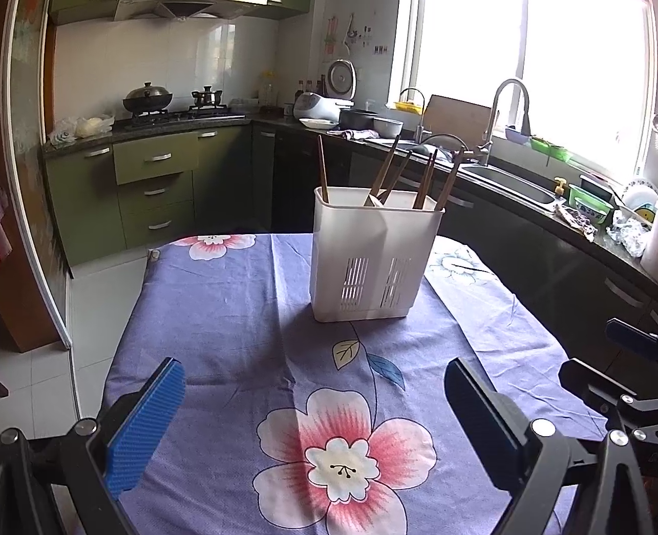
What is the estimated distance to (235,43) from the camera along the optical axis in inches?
74.26

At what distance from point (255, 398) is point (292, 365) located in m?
0.06

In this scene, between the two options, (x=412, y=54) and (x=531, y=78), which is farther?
(x=412, y=54)

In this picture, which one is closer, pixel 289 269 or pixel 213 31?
pixel 289 269

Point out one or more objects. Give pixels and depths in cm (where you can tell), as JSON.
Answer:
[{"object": "stove", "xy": [174, 115]}, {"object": "white slotted utensil holder", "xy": [370, 256], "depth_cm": 35.0}, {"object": "purple floral cloth", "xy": [266, 328], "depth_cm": 37.4}]

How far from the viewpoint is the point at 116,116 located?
1591 mm

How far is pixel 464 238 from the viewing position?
96.3cm

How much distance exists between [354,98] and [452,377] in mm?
1996

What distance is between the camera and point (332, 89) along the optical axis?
1750 millimetres

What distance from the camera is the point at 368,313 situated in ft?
1.32

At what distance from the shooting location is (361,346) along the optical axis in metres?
0.36

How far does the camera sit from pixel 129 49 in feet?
4.61

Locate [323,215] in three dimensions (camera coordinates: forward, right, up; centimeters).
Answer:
(31.8, -0.6, 5.3)

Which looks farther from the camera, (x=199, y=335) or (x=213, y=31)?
(x=213, y=31)

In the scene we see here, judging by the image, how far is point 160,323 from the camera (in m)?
0.35

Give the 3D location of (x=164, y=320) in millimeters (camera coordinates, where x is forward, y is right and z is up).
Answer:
(359, -210, -67)

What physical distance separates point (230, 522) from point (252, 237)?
47.3 cm

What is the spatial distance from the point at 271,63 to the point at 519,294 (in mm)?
2430
